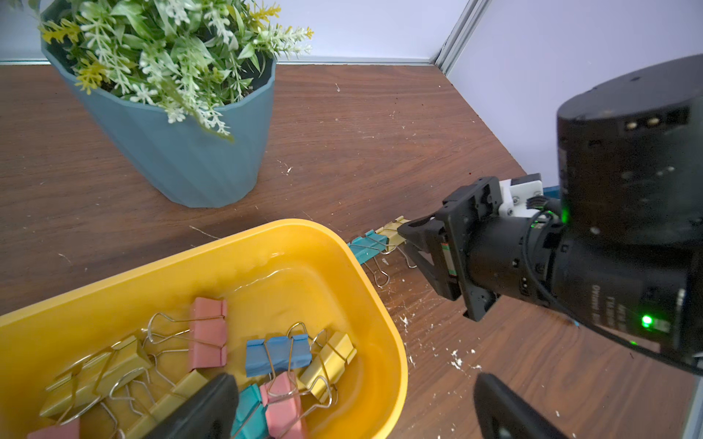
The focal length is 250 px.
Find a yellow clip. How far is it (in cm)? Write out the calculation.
Position in the image: (86, 383)
Endpoints: (80, 361), (100, 397)
Size in the image = sqrt((100 - 80)^2 + (397 - 361)^2) = 41 px
Physical size ≈ 2.9 cm
Depth = focal length * physical size / size in the image = 250 * 2.9 / 41 = 17.7 cm
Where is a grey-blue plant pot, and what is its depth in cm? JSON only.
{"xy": [203, 169], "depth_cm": 19.5}
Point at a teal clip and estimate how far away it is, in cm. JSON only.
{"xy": [367, 246], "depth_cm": 27.8}
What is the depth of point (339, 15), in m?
0.40
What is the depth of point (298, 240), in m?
0.22
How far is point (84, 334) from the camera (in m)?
0.16
